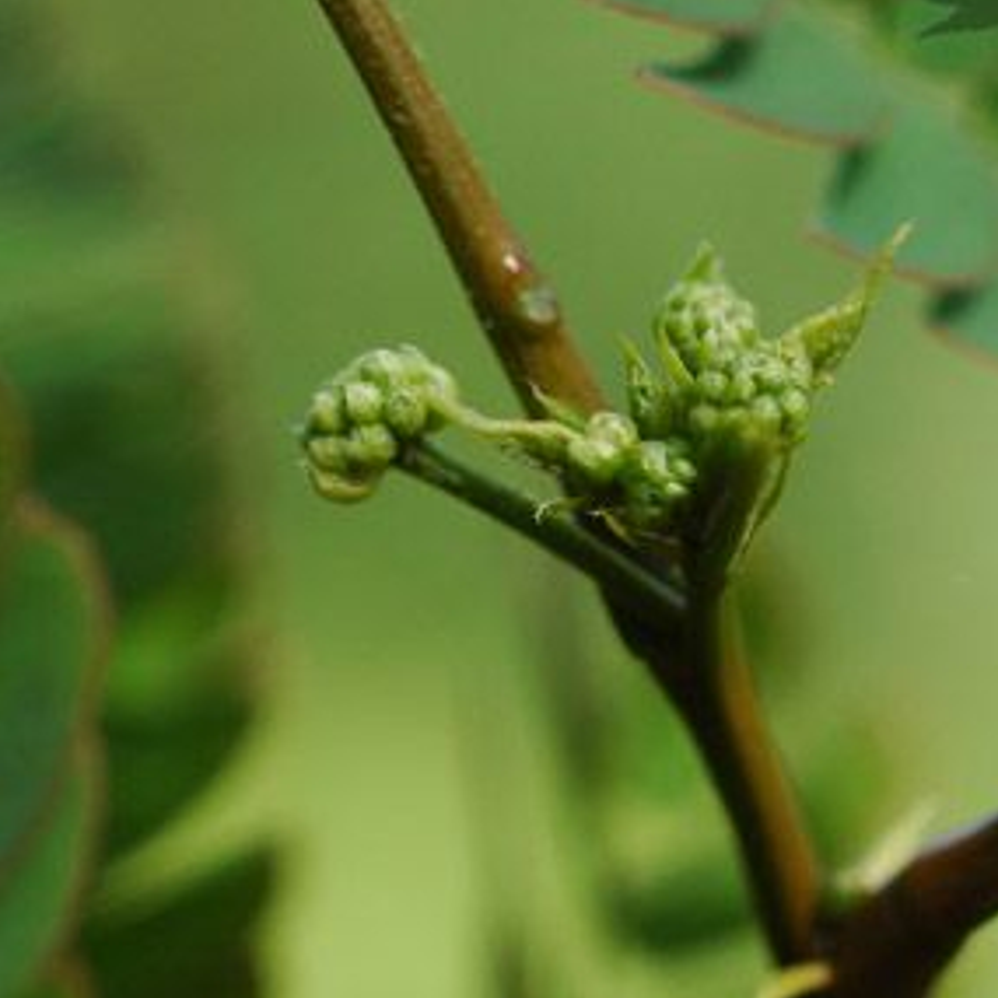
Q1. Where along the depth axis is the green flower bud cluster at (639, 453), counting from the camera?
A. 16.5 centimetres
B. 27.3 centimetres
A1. A

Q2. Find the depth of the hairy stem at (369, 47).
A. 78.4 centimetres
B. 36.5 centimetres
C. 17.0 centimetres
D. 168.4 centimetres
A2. C

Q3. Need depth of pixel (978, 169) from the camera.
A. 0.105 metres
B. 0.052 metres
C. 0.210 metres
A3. C

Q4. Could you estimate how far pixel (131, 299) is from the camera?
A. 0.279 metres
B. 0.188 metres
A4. A

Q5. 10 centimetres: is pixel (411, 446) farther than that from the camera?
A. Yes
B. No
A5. A

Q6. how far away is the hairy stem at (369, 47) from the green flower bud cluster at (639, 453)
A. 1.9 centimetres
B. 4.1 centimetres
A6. A

